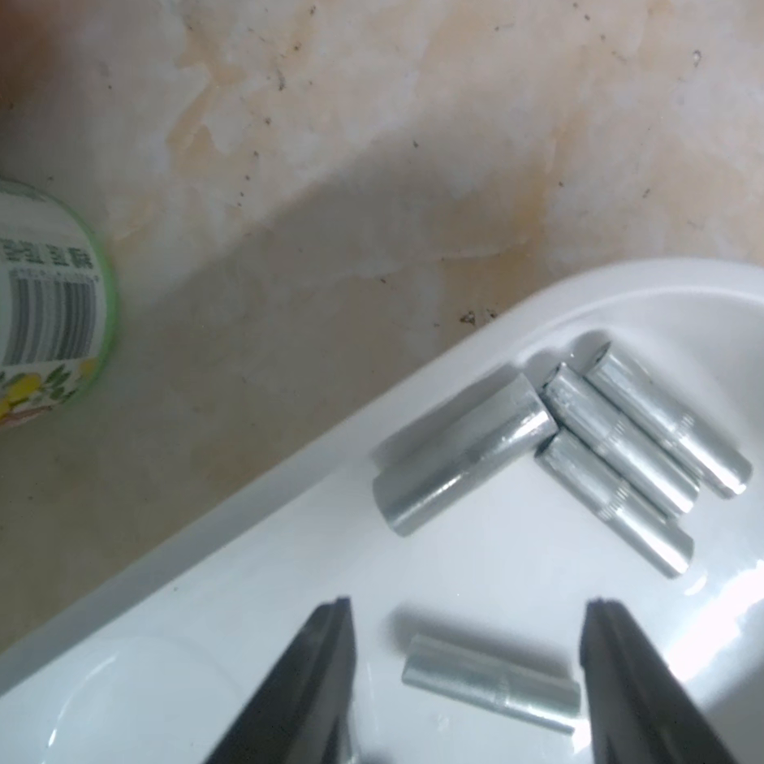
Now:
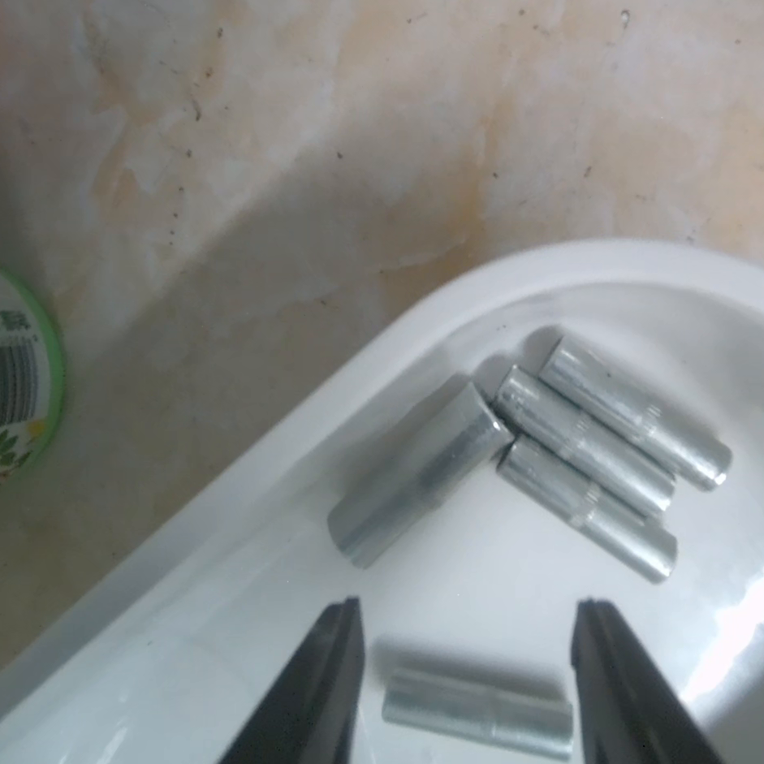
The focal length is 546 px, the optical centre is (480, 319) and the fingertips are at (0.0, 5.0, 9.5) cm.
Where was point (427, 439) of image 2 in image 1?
[477, 422]
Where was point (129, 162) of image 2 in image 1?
[207, 120]
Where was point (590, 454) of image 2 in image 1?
[624, 453]
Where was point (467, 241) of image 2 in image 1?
[527, 242]
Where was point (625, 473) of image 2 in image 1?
[654, 475]
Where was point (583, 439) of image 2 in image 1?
[620, 439]
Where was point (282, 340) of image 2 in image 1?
[338, 311]
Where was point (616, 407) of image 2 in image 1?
[654, 412]
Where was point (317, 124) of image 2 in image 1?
[397, 112]
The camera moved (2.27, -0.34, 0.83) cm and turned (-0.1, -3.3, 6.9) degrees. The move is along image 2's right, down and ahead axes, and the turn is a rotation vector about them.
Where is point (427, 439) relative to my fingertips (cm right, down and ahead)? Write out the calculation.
In image 1: (477, 422)
Lens distortion: small
With the camera's turn undone = (477, 422) rotated by (0.1, 3.3, -6.9) degrees = (521, 419)
Shift in x = 521 − 427 = 94 px
Pixels from centre = 521 − 480 = 41 px
Depth = (focal length × move right − pixels from centre × move ahead) / shift = (546 × 2.27 − 41 × 0.83) / 94 = (1239.42 − 34.03) / 94 = 1205.39 / 94 = 12.8 cm
Right of the camera = (x − centre x) × depth / focal length = (427 − 480) × 12.8 / 546 = -1.2 cm
Down from the camera = (y − centre y) × depth / focal length = (439 − 319) × 12.8 / 546 = 2.8 cm
From the fingertips = (right, down, depth) − fingertips = (-1.2, 2.8, 12.8) − (0.0, 5.0, 9.5) = (-1.2, -2.2, 3.3) cm
Between the fingers? no
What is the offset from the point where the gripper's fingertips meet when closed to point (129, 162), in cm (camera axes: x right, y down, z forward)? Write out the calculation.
In image 1: (207, 120)
Lens distortion: small
With the camera's turn undone = (207, 120) rotated by (0.1, 3.3, -6.9) degrees = (224, 156)
Shift in x = 224 − 129 = 95 px
Pixels from centre = 224 − 480 = -256 px
Depth = (focal length × move right − pixels from centre × move ahead) / shift = (546 × 2.27 − (-256) × 0.83) / 95 = (1239.42 − (-212.48)) / 95 = 1451.9 / 95 = 15.3 cm
Right of the camera ≈ -9.8 cm
Down from the camera ≈ -4.1 cm
From the fingertips = (right, down, depth) − fingertips = (-9.8, -4.1, 15.3) − (0.0, 5.0, 9.5) = (-9.8, -9.1, 5.8) cm
Between the fingers? no
